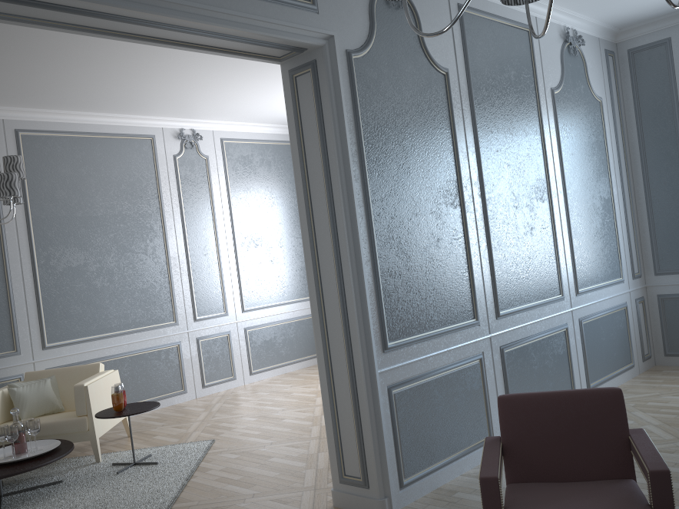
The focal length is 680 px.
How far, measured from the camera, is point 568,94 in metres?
4.84

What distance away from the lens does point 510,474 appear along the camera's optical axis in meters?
2.48

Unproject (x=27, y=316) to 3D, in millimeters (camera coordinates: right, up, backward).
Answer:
(-2555, -509, -5621)

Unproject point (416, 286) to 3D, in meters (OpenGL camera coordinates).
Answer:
(0.39, -0.16, -3.43)

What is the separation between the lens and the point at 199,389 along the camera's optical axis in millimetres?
6699

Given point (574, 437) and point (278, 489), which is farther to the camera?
point (278, 489)

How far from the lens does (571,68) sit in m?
4.90

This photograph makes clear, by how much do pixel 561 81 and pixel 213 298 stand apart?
3.92 meters

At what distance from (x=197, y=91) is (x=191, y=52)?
1067mm

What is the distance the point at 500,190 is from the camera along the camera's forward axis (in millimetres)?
4076

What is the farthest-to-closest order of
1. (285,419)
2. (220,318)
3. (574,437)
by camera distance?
(220,318) → (285,419) → (574,437)

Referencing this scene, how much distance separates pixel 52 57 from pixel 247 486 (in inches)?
119

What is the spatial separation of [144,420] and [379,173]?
374 cm

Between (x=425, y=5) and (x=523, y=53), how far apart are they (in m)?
1.03

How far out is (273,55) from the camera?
3.18 m

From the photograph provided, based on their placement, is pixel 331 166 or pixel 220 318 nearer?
pixel 331 166

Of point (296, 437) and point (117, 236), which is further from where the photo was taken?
point (117, 236)

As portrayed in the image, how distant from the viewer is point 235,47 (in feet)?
9.86

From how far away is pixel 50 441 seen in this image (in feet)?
14.5

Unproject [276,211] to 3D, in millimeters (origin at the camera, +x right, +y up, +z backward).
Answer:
(-696, 479, -7594)

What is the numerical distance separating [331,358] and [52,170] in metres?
3.74

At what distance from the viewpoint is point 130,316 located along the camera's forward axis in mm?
6252

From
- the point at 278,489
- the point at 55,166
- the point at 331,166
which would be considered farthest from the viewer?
the point at 55,166
